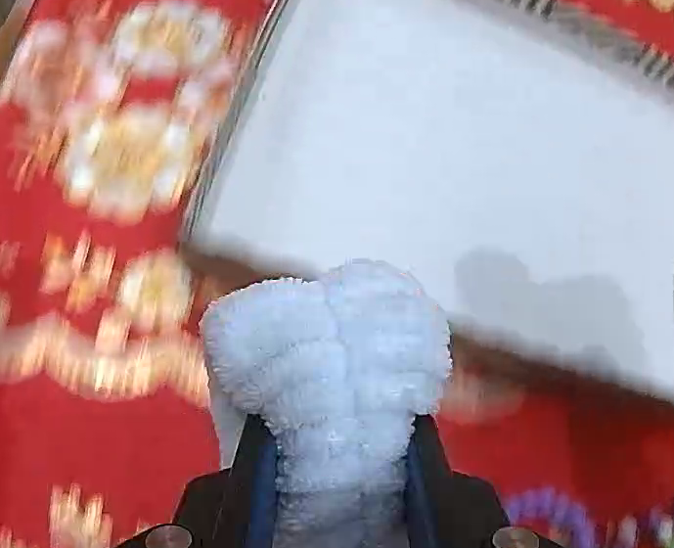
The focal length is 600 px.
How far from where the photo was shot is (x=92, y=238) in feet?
0.781

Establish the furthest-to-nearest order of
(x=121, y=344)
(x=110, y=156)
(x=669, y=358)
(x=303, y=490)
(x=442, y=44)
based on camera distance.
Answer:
1. (x=442, y=44)
2. (x=669, y=358)
3. (x=110, y=156)
4. (x=121, y=344)
5. (x=303, y=490)

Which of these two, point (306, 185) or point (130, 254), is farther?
point (306, 185)

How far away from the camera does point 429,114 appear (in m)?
0.303

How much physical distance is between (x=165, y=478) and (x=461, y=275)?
0.155 metres

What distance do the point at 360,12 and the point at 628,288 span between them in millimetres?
212

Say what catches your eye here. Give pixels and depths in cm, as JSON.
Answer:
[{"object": "pale blue fluffy scrunchie", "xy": [331, 362], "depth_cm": 10.8}, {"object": "red floral cloth", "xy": [32, 431], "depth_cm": 20.3}]

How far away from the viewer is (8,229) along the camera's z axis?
0.731ft

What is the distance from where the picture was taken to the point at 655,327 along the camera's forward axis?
0.291m

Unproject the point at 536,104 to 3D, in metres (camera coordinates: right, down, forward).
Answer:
(0.116, -0.099, 0.327)

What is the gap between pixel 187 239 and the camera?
0.221 m

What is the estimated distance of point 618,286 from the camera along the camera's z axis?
293 millimetres

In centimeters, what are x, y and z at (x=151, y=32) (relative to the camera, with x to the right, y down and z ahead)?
(-9.6, -12.6, 28.6)

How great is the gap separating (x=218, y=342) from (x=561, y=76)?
31.4 cm

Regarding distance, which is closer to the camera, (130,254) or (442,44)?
(130,254)

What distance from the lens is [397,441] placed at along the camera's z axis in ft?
0.356

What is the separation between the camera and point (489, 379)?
25.8cm

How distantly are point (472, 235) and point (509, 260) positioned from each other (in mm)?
22
